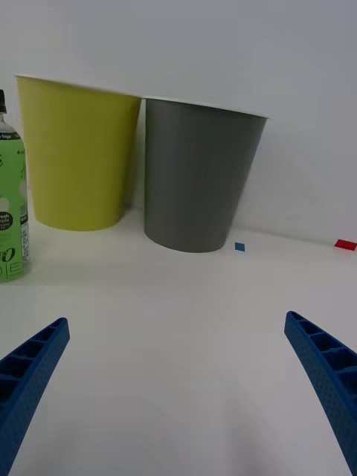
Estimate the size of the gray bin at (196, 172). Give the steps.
Physical size ≈ 22.8 cm
Edge pixels: (182, 251), (206, 106)
Size in pixels = √((206 - 182)² + (251 - 106)²) = 147 px
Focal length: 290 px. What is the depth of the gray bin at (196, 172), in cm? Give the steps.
Depth = focal length × physical size / size in pixels = 290 × 22.8 / 147 = 45.0 cm
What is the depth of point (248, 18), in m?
0.488
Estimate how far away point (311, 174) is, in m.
0.588
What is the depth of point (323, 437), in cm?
22.8
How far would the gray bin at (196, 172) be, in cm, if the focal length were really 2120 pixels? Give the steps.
Depth = focal length × physical size / size in pixels = 2120 × 22.8 / 147 = 328.8 cm
